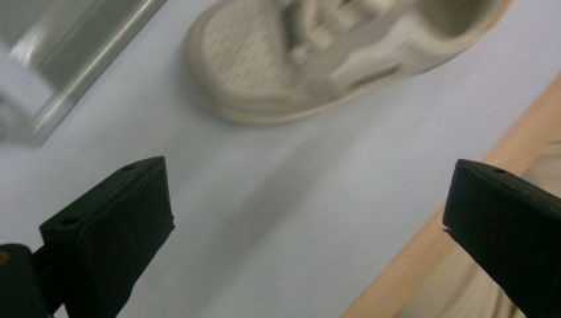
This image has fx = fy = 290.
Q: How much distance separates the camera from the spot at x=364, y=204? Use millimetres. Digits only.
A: 181
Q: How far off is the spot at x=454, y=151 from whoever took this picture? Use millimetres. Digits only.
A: 182
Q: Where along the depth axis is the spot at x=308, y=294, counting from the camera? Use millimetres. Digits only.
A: 180
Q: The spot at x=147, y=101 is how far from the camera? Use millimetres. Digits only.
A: 173
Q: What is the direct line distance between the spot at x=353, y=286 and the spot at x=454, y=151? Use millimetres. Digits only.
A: 107
